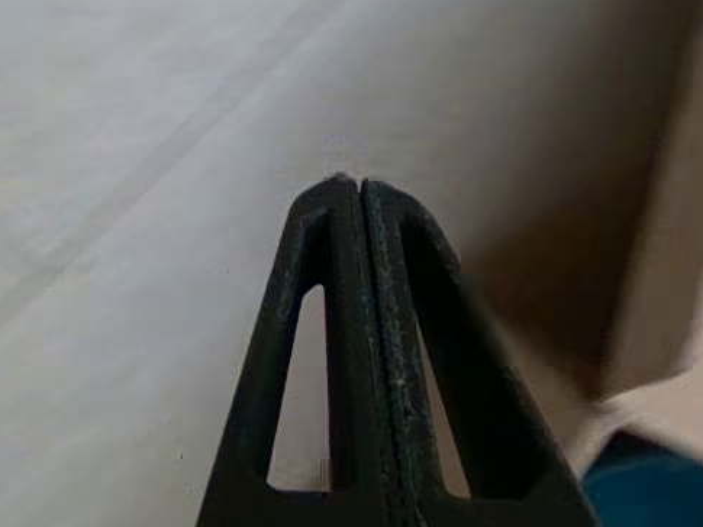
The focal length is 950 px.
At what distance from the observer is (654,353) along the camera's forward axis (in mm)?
239

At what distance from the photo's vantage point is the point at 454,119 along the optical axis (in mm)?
360

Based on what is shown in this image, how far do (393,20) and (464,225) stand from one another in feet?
0.275

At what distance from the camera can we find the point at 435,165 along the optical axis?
0.364 metres

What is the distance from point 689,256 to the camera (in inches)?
9.60

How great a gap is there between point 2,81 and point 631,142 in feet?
0.792

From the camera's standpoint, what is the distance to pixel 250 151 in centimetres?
34.4

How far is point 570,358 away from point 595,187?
0.071m

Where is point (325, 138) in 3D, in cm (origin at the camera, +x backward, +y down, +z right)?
(-35.0, -4.7, -1.0)

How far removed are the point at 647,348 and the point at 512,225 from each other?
14.0 cm

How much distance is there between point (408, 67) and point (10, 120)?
14.5 cm

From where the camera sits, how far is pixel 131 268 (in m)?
0.343

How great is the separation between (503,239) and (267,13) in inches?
5.05

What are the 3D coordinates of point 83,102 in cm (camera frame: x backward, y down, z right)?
(-32.3, -5.7, -9.5)

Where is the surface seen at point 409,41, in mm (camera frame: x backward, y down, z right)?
(-348, -82, 21)

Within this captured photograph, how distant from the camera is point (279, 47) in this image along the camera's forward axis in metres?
0.336

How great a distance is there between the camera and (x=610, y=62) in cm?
37.1

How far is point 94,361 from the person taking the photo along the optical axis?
0.348 meters
